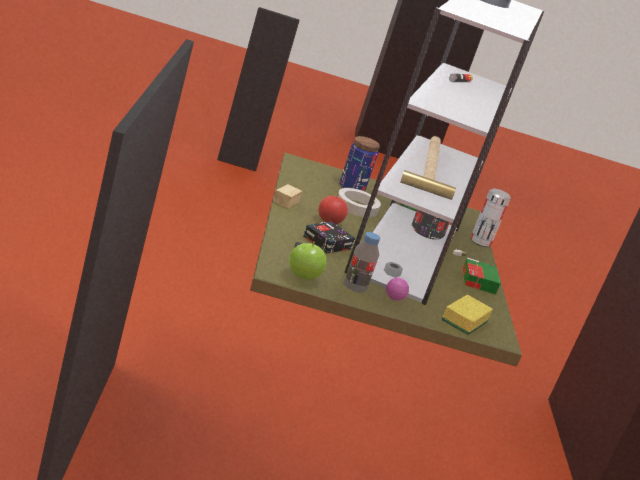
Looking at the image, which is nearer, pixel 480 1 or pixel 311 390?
pixel 480 1

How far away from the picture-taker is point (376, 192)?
1.857 m

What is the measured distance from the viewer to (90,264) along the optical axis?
179.2cm

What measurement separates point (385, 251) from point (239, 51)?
440.5 cm

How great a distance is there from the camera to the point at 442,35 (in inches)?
194.32

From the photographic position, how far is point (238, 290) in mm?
3370

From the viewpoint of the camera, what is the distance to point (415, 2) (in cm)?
487.4

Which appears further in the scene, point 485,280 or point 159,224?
point 159,224

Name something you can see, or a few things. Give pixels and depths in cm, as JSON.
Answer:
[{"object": "can", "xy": [490, 217], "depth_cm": 224.5}]

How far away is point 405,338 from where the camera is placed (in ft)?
11.209

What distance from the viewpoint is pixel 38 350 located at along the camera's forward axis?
8.903 feet

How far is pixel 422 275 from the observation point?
2011 millimetres

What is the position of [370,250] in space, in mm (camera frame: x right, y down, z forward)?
(97, 20, 1840)

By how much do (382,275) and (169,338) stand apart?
1.199 metres

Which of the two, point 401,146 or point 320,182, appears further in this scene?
point 401,146

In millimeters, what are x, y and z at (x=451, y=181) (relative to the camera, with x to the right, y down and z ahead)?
(280, -125, 2036)

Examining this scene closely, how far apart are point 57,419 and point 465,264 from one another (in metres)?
0.924

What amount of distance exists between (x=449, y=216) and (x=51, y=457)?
95.5 cm
